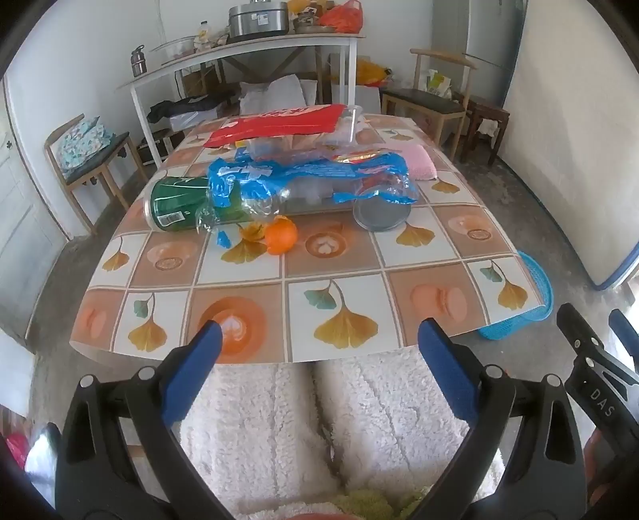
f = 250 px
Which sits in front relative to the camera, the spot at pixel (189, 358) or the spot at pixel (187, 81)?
The spot at pixel (189, 358).
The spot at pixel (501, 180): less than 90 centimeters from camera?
No.
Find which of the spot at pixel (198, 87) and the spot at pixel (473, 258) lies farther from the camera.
The spot at pixel (198, 87).
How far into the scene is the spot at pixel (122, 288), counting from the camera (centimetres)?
Around 22.4 centimeters.
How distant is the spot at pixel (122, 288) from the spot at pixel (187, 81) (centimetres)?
Around 183.1 centimeters.
